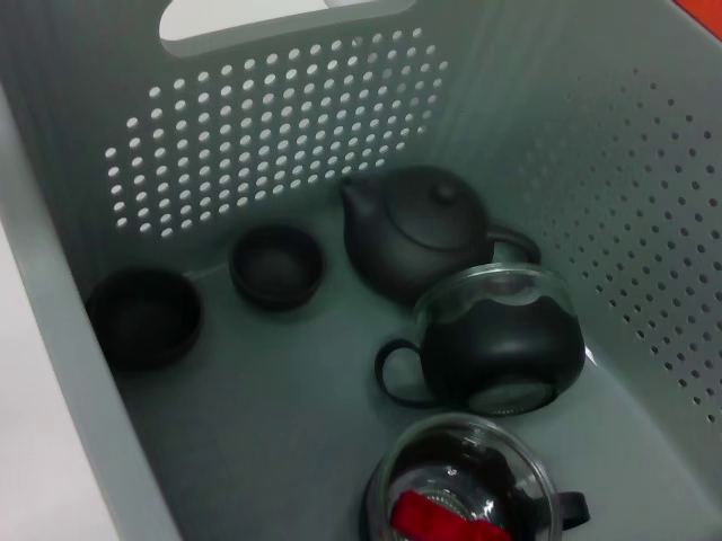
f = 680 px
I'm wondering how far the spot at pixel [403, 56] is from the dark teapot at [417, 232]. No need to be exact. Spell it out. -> eighty-four millimetres
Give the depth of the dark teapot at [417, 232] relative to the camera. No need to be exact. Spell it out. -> three hundred forty-two millimetres
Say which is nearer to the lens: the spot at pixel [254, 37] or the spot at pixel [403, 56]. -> the spot at pixel [254, 37]
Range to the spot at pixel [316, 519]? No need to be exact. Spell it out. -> three hundred seven millimetres
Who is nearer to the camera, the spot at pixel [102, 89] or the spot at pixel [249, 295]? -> the spot at pixel [102, 89]
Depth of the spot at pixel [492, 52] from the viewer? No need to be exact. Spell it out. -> three hundred forty-eight millimetres
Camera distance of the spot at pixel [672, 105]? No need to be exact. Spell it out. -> two hundred ninety-two millimetres
